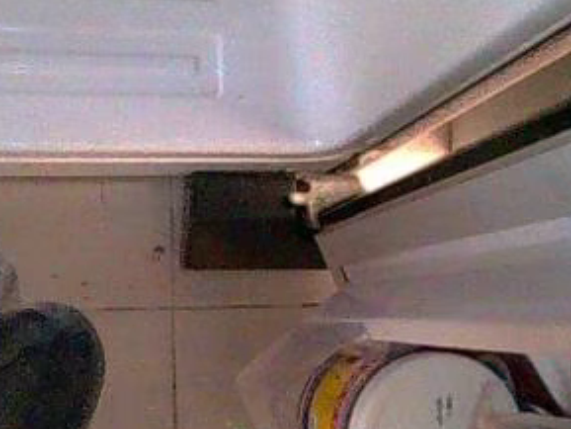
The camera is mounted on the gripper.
Q1. Estimate depth: the spot at x=186, y=358.
a. 56.2 cm b. 30.0 cm
A1. a. 56.2 cm

Q2. What distance separates the spot at x=87, y=155 from the camera?
a. 30.2 cm b. 43.4 cm
A2. b. 43.4 cm

Q3. In this picture, how far from the camera is the spot at x=455, y=52?
a. 8.6 cm b. 15.2 cm c. 26.9 cm
A3. c. 26.9 cm

Q4. Assess if the spot at x=522, y=416 is at a larger distance from the camera than the spot at x=285, y=133.
a. No b. Yes
A4. a. No

Q5. I want to know how far the spot at x=455, y=52 is from the spot at x=279, y=200.
a. 100.5 cm b. 51.1 cm c. 26.0 cm
A5. c. 26.0 cm

Q6. Estimate the true distance between the spot at x=186, y=358 and the spot at x=285, y=133.
a. 63.1 cm b. 29.3 cm c. 20.0 cm d. 43.0 cm
A6. c. 20.0 cm

Q7. The spot at x=279, y=200 is how far from the camera?
a. 51.7 cm b. 82.4 cm
A7. a. 51.7 cm

